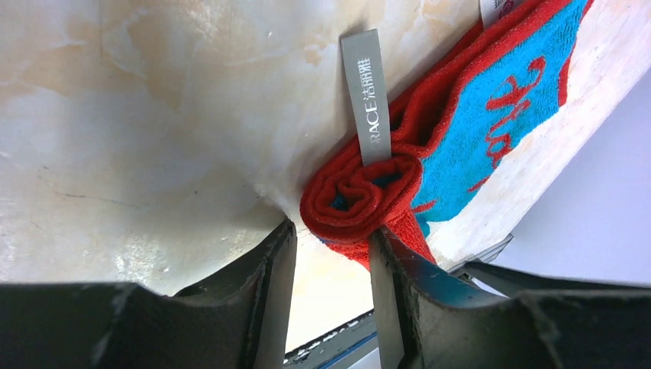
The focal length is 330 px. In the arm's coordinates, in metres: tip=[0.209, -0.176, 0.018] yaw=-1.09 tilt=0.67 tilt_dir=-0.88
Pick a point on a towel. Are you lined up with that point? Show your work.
Towel: pixel (491, 91)
Going straight down, the gripper lands at: (331, 227)
Offset right in the image ≈ 0.096 m
Offset up in the image ≈ 0.039 m
Image right, in the arm's axes = (cos(yaw), sin(yaw)) = (cos(-1.09), sin(-1.09)) = (0.462, -0.887)
Image up, in the arm's axes = (-sin(yaw), cos(yaw)) = (0.887, 0.462)
Move = offset right × image right + offset up × image up = 0.096 × (0.462, -0.887) + 0.039 × (0.887, 0.462) = (0.079, -0.067) m
Goal = tip + move = (0.209, -0.176) + (0.079, -0.067) = (0.288, -0.243) m
Length of the move = √(0.079² + (-0.067)²) = 0.104 m
Lined up (within 0.02 m)? 0.104 ≥ 0.02, so no
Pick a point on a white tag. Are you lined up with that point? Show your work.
White tag: pixel (360, 45)
Going straight down, the gripper lands at: (331, 227)
Offset right in the image ≈ 0.016 m
Offset up in the image ≈ 0.075 m
Image right, in the arm's axes = (cos(yaw), sin(yaw)) = (cos(-1.09), sin(-1.09)) = (0.462, -0.887)
Image up, in the arm's axes = (-sin(yaw), cos(yaw)) = (0.887, 0.462)
Move = offset right × image right + offset up × image up = 0.016 × (0.462, -0.887) + 0.075 × (0.887, 0.462) = (0.074, 0.020) m
Goal = tip + move = (0.209, -0.176) + (0.074, 0.020) = (0.283, -0.156) m
Length of the move = √(0.074² + 0.020²) = 0.077 m
Lined up (within 0.02 m)? 0.077 ≥ 0.02, so no
